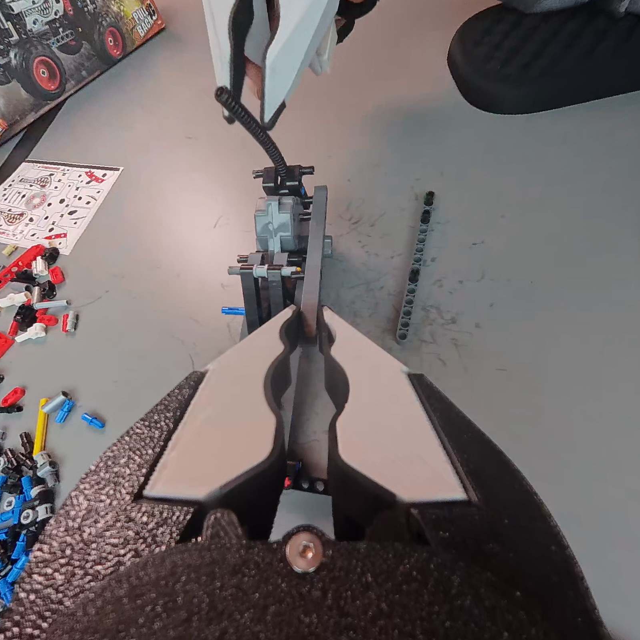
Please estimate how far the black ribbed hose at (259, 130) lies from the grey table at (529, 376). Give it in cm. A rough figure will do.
~19 cm
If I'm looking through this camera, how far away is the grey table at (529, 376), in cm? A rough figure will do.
Looks like 18 cm.
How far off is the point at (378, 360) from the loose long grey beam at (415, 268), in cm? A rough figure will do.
About 13 cm.
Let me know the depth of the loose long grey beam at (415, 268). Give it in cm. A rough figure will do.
Somewhere near 22 cm.
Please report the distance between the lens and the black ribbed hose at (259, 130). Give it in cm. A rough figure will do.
Depth: 16 cm.
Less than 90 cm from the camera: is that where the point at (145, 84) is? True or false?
True
